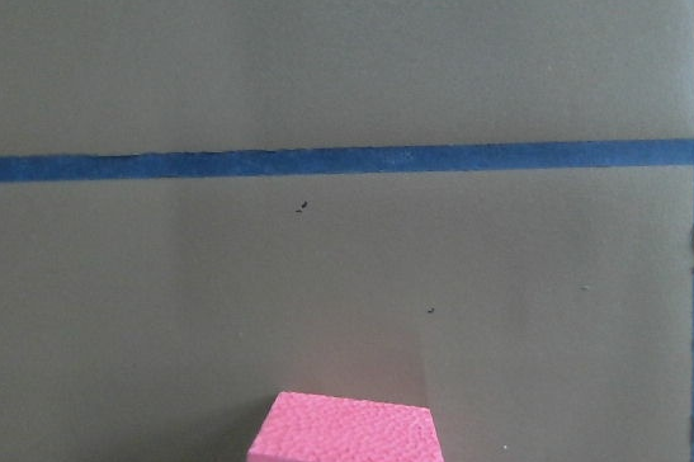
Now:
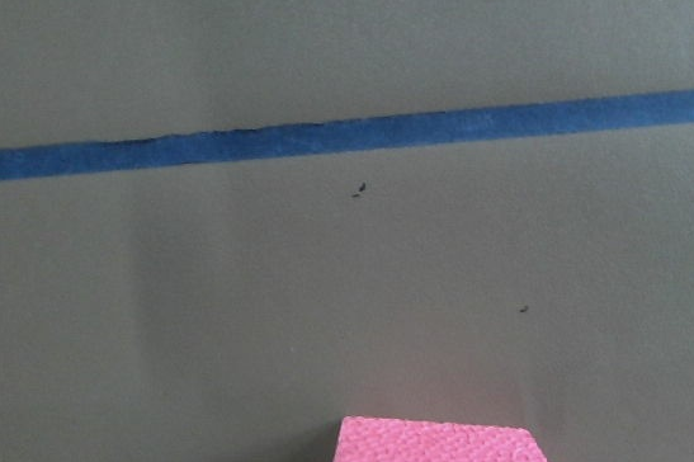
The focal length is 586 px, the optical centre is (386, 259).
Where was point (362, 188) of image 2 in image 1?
[304, 205]
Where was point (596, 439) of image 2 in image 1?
[485, 419]
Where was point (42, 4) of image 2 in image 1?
[48, 41]
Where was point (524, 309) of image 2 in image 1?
[431, 310]
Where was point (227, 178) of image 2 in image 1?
[194, 191]
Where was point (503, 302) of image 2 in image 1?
[414, 304]
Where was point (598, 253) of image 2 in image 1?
[492, 268]
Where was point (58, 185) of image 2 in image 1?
[54, 190]
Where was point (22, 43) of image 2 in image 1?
[30, 72]
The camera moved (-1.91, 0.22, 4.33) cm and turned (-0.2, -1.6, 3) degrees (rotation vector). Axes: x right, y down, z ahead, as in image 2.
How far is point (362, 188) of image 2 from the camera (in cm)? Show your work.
Same point in image 1: (304, 205)
Lens distortion: small
With the camera's turn undone = (304, 205) rotated by (0.2, 1.6, -3) degrees = (318, 207)
Disparity in x = 318 - 362 = -44 px
Pixels from centre = 318 - 386 = -68 px
Depth = (focal length * move right - pixels from centre * move ahead) / disparity = (586 * (-1.91) - (-68) * 4.33) / (-44) = (-1119.26 - (-294.44)) / (-44) = -824.82 / (-44) = 18.7 cm
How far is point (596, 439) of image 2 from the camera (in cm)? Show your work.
Same point in image 1: (485, 419)
Lens distortion: small
With the camera's turn undone = (485, 419) rotated by (0.2, 1.6, -3) degrees = (510, 412)
Disparity in x = 510 - 596 = -86 px
Pixels from centre = 510 - 386 = 124 px
Depth = (focal length * move right - pixels from centre * move ahead) / disparity = (586 * (-1.91) - 124 * 4.33) / (-86) = (-1119.26 - 536.92) / (-86) = -1656.18 / (-86) = 19.3 cm
